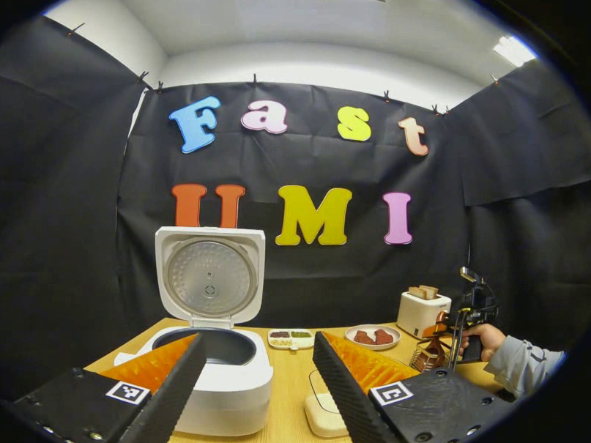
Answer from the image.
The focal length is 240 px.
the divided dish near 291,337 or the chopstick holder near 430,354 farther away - The divided dish.
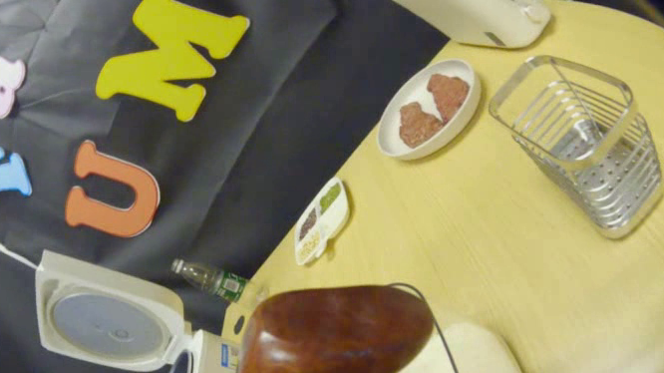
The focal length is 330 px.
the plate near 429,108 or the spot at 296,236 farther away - The spot at 296,236.
